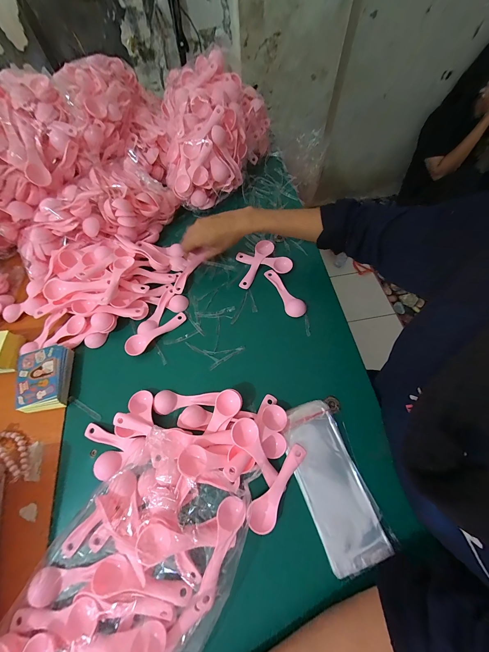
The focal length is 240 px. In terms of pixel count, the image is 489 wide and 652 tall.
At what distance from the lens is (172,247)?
19.62 inches

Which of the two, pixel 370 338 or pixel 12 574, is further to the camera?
pixel 370 338

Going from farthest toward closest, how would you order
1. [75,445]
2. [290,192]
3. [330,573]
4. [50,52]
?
[50,52]
[290,192]
[75,445]
[330,573]

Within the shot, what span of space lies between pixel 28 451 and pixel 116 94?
26.34 inches

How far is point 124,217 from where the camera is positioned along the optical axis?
1.491ft

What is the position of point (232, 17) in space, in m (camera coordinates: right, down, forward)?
(-0.042, -1.072, 0.832)

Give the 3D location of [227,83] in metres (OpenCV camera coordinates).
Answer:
(-0.035, -0.511, 0.505)

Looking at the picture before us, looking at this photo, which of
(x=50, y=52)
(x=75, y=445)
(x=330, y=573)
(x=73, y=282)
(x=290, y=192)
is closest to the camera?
(x=330, y=573)

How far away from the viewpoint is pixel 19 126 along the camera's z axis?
41.5cm

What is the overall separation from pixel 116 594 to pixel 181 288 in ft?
1.368

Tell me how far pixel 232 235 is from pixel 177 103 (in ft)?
1.191

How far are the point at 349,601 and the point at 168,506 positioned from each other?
224mm

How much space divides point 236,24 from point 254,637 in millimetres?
1513

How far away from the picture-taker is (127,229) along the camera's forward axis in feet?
1.578

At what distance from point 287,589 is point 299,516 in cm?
7.1

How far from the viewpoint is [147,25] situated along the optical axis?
0.843 m

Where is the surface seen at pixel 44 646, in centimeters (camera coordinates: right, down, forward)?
(-21.2, 33.9, 25.3)

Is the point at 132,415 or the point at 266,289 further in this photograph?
the point at 266,289

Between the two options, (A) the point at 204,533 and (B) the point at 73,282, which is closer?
(A) the point at 204,533

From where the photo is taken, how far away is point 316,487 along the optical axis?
1.047 feet

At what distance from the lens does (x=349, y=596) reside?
10.47 inches

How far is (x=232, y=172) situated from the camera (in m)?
0.508

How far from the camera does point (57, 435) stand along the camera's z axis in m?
0.369
